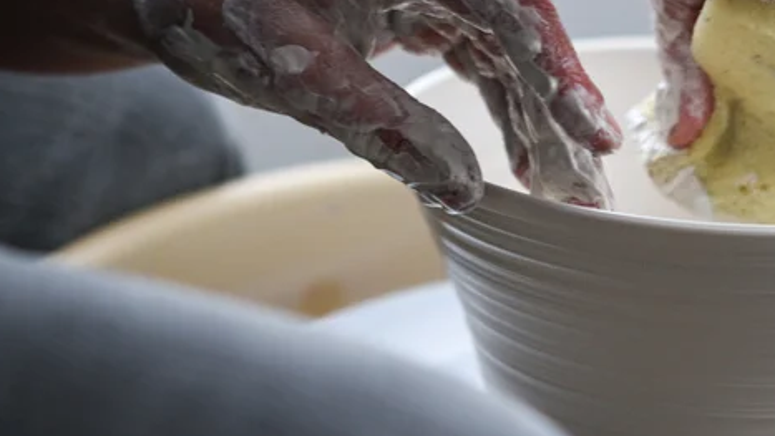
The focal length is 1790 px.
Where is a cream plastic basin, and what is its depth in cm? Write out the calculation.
Pixel: (279, 239)
Opposite edges: (50, 259), (432, 236)
Apparent size = √((432 − 50)² + (259 − 236)²) = 383 px
Real size ≈ 18.1 cm
Distance from the camera = focal length × real size / apparent size = 1790 × 18.1 / 383 = 84.6 cm
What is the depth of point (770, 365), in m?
0.54
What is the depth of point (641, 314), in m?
0.54
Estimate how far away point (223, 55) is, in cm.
57.9
